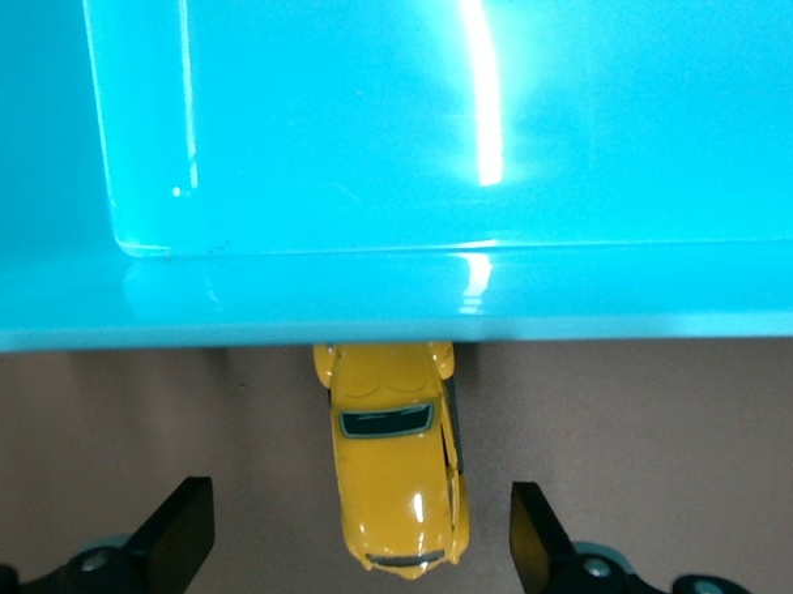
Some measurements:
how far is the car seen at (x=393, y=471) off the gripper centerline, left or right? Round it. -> 1cm right
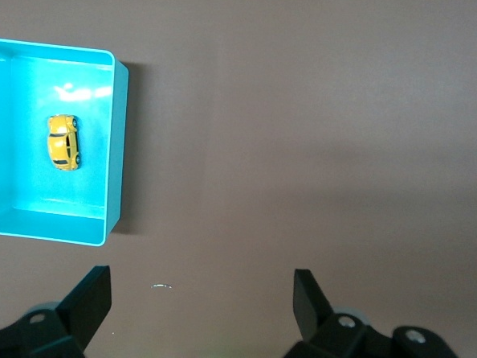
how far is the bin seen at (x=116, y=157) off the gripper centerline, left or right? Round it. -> 18cm left
